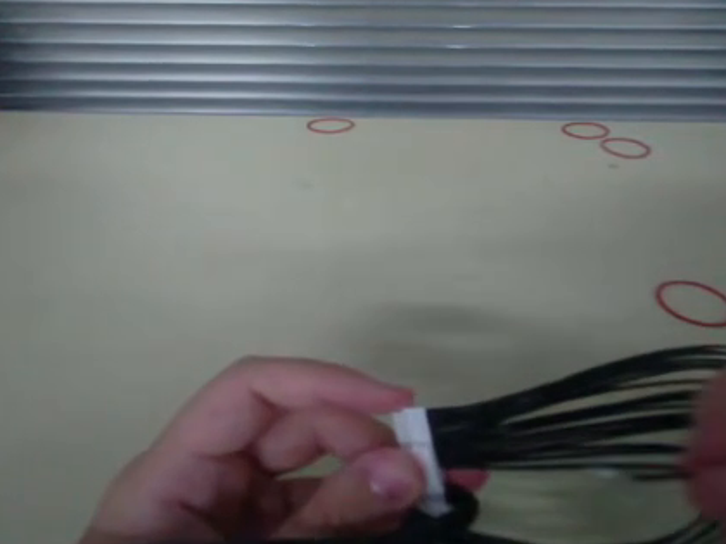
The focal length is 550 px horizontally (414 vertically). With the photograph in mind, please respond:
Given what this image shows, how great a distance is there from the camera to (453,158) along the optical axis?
0.406 metres

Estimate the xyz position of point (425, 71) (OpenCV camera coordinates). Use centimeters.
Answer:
(5.2, -22.6, 43.0)

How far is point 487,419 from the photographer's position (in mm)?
149

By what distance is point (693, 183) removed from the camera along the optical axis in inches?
14.82

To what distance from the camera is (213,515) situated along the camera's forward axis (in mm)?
144

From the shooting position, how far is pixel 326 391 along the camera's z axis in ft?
0.482

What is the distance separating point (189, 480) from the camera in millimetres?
141

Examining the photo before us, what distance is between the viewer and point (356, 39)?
41.1 centimetres

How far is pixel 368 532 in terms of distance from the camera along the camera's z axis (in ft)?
0.453

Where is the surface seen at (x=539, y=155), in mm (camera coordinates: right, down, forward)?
(135, -121, 411)

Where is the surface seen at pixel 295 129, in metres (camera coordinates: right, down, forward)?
(-0.057, -0.159, 0.434)

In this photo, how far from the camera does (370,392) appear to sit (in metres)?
0.147
